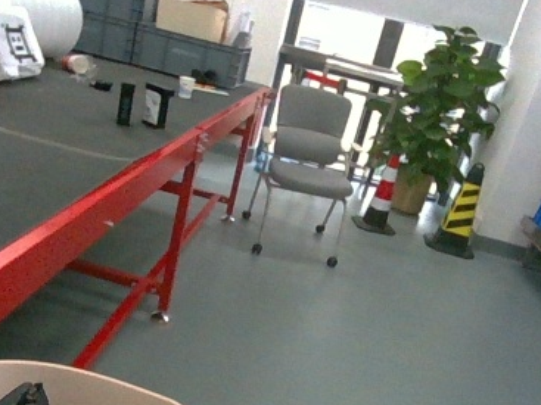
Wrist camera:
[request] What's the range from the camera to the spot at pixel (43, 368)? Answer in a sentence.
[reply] The spot at pixel (43, 368) has a depth from the camera of 0.36 m.
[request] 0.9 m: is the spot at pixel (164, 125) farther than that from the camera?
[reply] yes
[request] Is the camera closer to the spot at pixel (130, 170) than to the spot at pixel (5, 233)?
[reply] no
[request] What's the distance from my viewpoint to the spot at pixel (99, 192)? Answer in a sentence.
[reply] The spot at pixel (99, 192) lies at roughly 1.21 m from the camera.
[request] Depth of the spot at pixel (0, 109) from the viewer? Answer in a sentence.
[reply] The spot at pixel (0, 109) has a depth from the camera of 1.65 m.
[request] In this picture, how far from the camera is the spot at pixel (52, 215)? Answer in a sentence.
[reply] The photo places the spot at pixel (52, 215) at a depth of 1.05 m.
